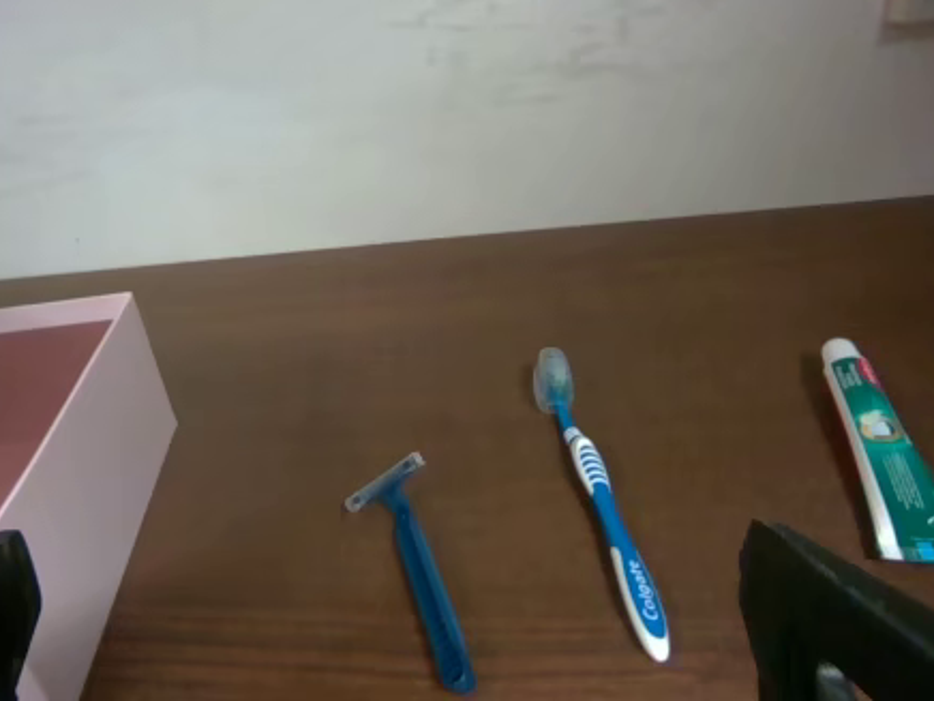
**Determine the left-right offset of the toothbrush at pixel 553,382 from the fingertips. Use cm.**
Estimate: 10.1 cm right.

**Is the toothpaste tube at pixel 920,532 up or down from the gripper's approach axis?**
You'd move down.

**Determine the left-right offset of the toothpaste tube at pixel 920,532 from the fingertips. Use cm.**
Estimate: 21.9 cm right.

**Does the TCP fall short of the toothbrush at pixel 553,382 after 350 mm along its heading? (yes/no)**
No

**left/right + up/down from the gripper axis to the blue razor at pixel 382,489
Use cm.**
Shift 0.5 cm right and 15.3 cm down.

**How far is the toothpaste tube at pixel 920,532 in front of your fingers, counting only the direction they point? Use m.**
Looks like 0.143 m.

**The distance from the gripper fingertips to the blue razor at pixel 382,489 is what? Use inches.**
That's about 10.1 in.

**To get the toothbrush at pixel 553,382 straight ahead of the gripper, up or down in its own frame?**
The gripper should go down.

